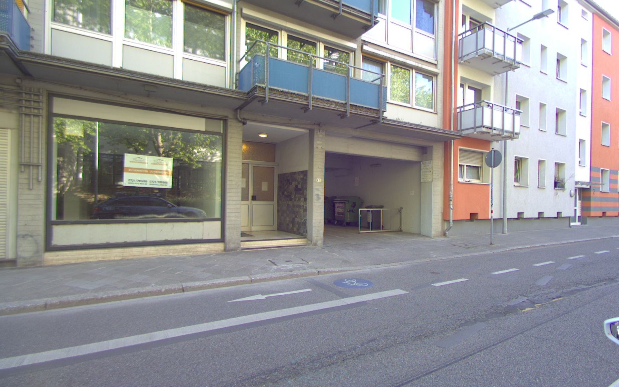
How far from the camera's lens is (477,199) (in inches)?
524

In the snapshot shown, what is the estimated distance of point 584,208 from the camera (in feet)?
61.9

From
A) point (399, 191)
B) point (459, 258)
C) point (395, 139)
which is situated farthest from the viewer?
point (399, 191)

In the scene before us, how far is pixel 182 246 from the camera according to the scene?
7.70 metres

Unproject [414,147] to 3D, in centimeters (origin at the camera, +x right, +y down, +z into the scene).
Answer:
(403, -184, 1248)

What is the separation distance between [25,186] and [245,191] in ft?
19.1

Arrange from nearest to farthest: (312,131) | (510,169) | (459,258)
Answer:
1. (459,258)
2. (312,131)
3. (510,169)

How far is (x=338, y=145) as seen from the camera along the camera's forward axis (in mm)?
10558

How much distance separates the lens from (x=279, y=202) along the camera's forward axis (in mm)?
11442

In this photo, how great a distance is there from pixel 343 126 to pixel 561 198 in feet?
47.6

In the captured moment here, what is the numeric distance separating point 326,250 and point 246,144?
4.68m

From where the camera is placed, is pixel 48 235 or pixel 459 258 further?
pixel 459 258

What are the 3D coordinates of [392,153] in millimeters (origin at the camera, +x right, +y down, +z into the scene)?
(3001, -1501, 11824)

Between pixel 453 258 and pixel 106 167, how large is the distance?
19070 millimetres

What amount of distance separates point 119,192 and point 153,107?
14064mm

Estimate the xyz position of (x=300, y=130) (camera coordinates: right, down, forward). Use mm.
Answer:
(-358, -1922, 9779)

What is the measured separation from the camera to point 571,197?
18.8 m

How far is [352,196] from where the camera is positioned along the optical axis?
1535 centimetres

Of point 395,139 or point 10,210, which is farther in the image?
point 395,139

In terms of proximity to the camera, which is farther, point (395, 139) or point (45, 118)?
point (395, 139)

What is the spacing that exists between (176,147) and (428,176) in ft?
30.2

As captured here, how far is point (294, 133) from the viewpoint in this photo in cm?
1031

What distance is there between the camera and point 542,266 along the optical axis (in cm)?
746
